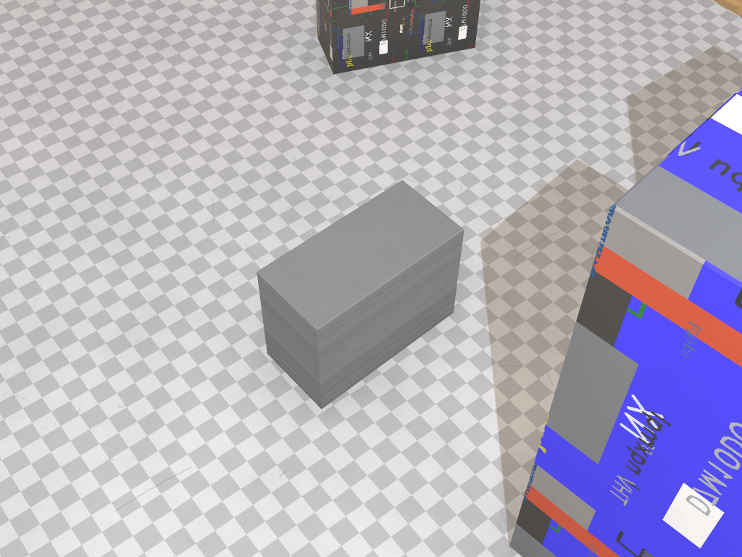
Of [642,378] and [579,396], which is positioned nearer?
[642,378]

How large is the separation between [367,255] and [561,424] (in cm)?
13.2

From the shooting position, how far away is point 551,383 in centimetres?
44.9

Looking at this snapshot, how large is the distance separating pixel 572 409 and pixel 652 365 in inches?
1.84

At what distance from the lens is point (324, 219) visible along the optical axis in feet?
1.680

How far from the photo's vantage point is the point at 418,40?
586 mm

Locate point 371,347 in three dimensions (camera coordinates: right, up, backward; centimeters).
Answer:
(0.0, -3.1, -43.4)

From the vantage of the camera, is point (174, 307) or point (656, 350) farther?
point (174, 307)

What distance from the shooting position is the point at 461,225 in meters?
0.510

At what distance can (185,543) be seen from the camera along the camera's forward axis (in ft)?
1.304

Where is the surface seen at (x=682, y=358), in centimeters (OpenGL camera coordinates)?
(8.2, -2.1, -25.2)

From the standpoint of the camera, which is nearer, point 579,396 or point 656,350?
point 656,350

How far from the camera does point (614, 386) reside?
28.1 centimetres

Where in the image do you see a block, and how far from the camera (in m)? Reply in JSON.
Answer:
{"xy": [360, 291], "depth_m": 0.402}

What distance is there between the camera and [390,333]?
0.439 metres

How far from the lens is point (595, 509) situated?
0.330m

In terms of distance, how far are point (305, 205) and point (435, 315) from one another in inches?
4.12

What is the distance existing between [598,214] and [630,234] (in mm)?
284
